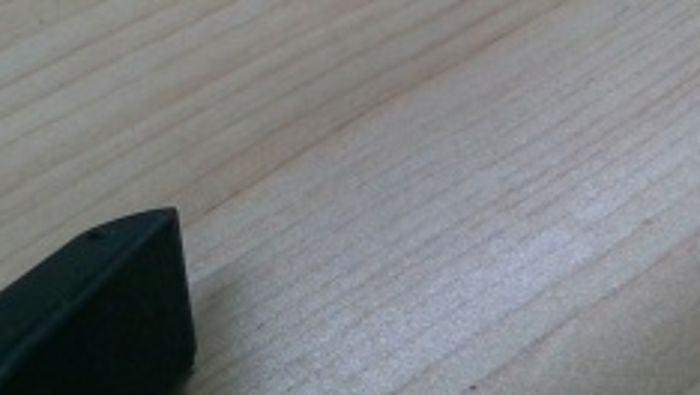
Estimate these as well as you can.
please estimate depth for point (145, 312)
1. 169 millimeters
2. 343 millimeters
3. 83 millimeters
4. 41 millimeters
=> 3.
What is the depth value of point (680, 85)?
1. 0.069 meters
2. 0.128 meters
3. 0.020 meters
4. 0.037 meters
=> 2.
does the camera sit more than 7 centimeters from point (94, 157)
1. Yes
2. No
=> 1.
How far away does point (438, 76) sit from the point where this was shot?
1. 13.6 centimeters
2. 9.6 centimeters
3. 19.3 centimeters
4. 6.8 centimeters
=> 1.
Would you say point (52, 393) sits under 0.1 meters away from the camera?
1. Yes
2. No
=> 1.
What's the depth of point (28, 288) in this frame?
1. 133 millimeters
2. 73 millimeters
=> 2.
